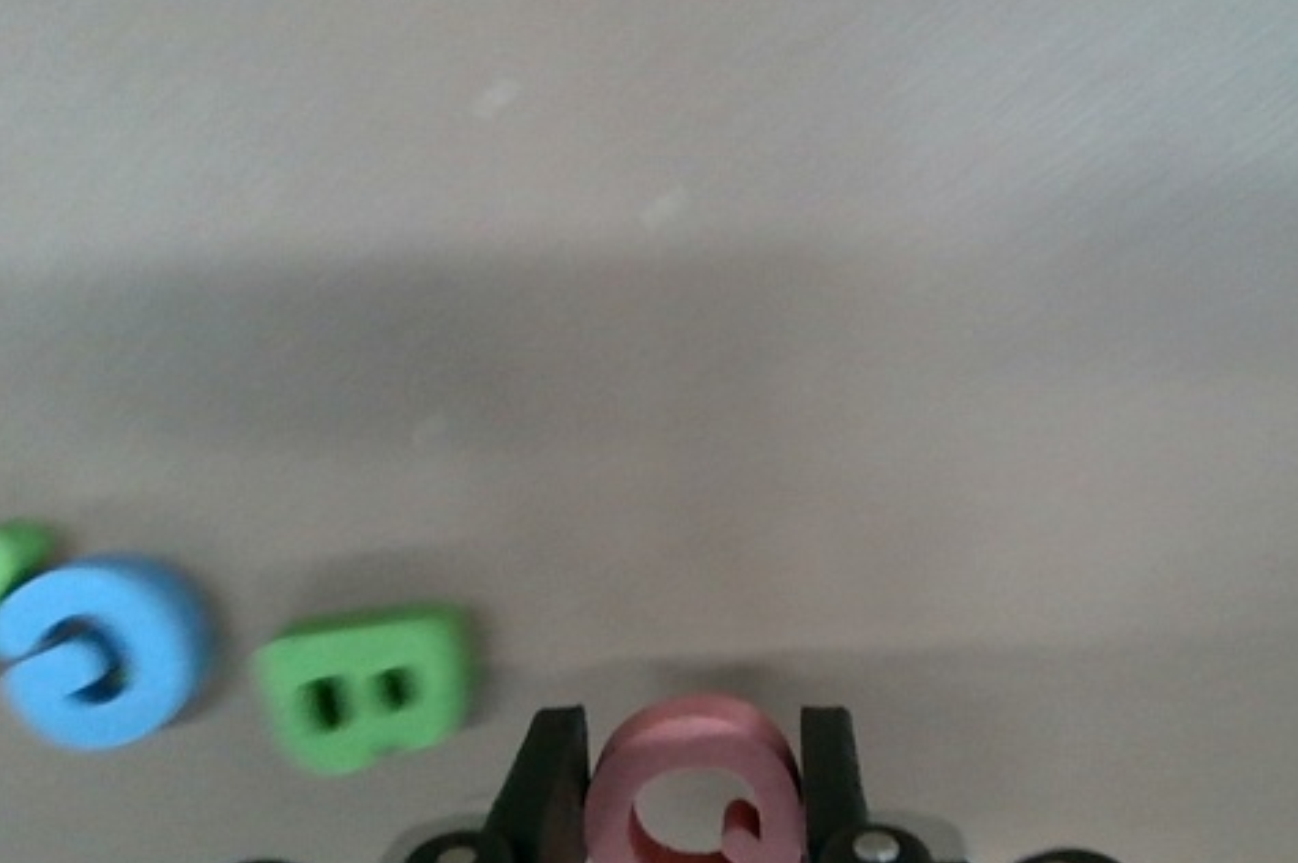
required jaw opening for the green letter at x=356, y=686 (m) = 0.033
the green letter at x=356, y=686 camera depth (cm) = 17.0
